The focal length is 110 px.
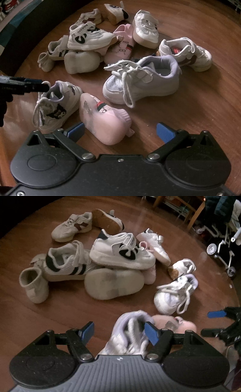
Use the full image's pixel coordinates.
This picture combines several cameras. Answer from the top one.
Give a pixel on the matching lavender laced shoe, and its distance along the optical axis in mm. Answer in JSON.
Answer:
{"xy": [141, 81], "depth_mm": 191}

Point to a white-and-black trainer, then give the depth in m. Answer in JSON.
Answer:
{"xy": [89, 37], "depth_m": 0.237}

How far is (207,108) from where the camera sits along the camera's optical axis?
0.700ft

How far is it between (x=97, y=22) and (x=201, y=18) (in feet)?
1.603

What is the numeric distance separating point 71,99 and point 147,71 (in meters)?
0.180

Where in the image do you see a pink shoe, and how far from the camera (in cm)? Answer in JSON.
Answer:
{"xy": [104, 120], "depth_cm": 18.9}

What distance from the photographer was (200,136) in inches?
2.83

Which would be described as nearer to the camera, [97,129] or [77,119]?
[97,129]

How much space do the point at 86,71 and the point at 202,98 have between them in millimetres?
304

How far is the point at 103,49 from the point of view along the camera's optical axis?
250 millimetres

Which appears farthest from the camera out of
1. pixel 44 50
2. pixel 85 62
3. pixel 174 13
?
pixel 44 50

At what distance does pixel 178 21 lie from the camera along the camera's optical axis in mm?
338

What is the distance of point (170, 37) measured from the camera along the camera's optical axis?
0.310 metres

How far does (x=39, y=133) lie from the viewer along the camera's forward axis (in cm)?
7.1

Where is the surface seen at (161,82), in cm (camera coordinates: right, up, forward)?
(6.8, 2.8, 19.0)

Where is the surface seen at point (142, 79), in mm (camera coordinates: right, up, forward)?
(33, 32, 189)

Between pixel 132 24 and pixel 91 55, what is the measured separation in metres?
0.156

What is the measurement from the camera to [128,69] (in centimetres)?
18.5

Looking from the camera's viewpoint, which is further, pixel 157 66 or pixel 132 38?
pixel 132 38

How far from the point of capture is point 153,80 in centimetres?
18.9
